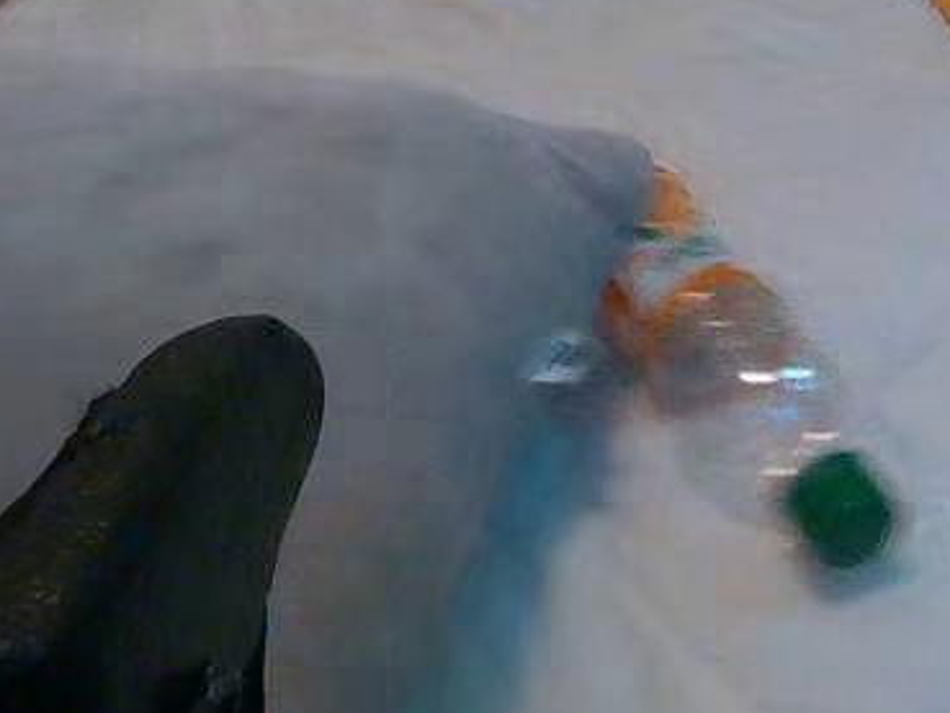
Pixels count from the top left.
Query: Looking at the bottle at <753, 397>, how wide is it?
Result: 2.1 inches
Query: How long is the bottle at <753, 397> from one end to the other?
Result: 5.1 inches
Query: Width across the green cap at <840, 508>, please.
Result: 1.0 inches
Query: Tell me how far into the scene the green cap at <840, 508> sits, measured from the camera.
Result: 11.7 inches
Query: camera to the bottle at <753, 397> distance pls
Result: 14.1 inches
